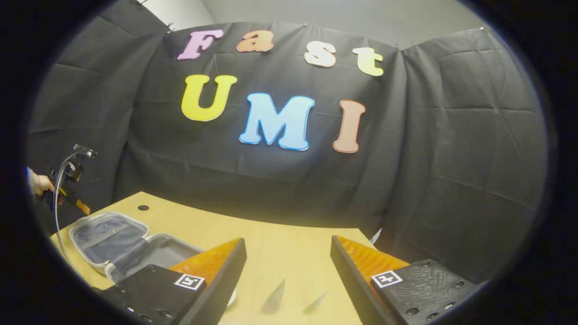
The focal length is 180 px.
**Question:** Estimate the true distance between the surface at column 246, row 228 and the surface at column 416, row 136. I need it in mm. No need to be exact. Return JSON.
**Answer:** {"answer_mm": 983}

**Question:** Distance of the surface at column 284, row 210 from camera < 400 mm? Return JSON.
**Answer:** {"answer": false}

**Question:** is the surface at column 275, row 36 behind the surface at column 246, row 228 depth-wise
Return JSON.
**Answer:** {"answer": true}

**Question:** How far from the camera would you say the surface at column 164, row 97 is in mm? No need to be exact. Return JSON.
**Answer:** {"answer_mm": 795}

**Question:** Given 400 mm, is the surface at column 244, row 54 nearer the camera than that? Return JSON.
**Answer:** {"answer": false}

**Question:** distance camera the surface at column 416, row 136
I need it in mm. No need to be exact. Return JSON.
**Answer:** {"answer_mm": 754}

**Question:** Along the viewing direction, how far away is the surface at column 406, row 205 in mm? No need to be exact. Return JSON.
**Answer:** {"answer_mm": 734}

